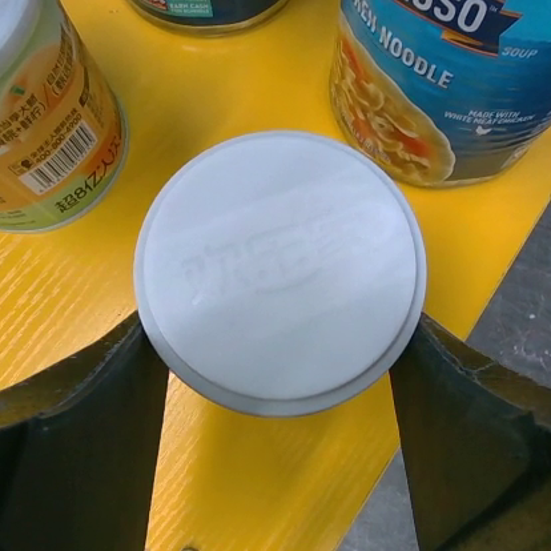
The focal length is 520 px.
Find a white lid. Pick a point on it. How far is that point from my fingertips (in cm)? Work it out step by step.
Where the fingertips would meet: at (280, 316), depth ≈ 14.9 cm
White lid: at (280, 262), depth ≈ 11.2 cm
Ahead = object depth - fingertip depth = 11.2 - 14.9 = -3.7 cm
Right of the fingertips ≈ 0.0 cm
Down from the fingertips ≈ -1.6 cm
Distance = √(ahead² + right² + down²) = √((-3.7)² + 0.0² + (-1.6)²) = 4.0 cm
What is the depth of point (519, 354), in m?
0.52
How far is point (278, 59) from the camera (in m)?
0.21
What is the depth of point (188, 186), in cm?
11.7
